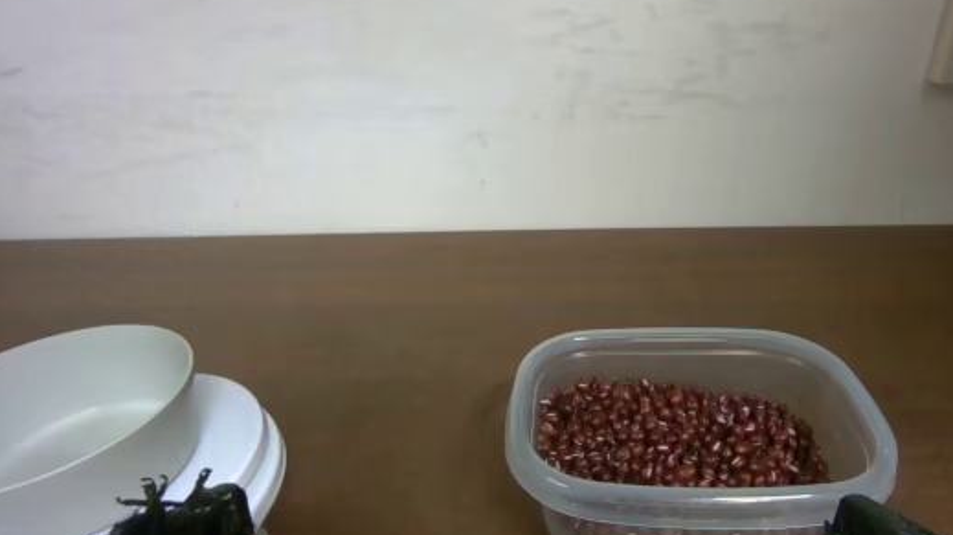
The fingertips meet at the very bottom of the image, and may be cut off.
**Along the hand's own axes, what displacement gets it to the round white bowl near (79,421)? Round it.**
Using the gripper's own axes, the move from the fingertips to the round white bowl near (79,421) is 0.25 meters left, 0.12 meters down and 0.18 meters forward.

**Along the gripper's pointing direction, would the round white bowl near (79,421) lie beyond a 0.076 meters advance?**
yes

